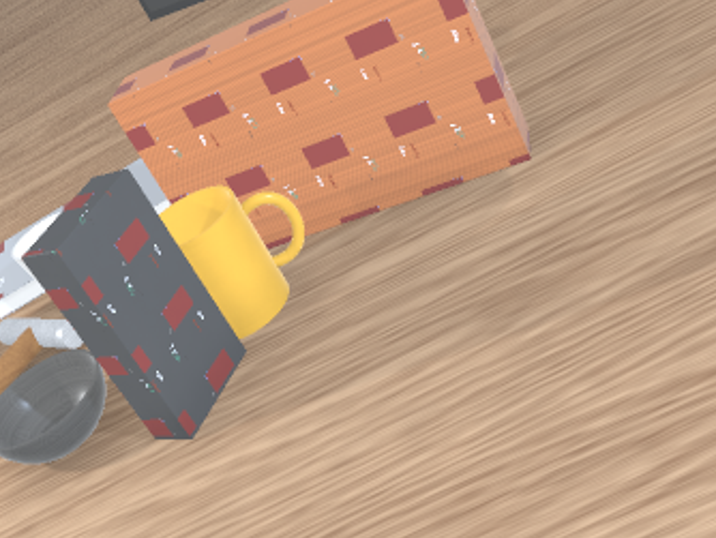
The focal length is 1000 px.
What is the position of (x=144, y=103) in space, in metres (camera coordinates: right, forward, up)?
(-0.176, 0.802, 0.136)

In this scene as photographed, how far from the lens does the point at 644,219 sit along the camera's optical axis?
0.685 meters

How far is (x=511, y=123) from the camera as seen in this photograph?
788 mm

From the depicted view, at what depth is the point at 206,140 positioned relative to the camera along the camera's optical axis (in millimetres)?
817

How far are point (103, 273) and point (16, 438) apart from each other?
21.6cm

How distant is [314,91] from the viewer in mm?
784

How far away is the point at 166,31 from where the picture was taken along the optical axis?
5.470 feet

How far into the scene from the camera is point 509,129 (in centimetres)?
79.2

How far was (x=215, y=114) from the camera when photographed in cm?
80.3

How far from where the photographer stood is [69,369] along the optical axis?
2.621 feet

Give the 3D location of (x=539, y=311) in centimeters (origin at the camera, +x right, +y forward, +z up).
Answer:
(11.1, 65.4, -2.7)
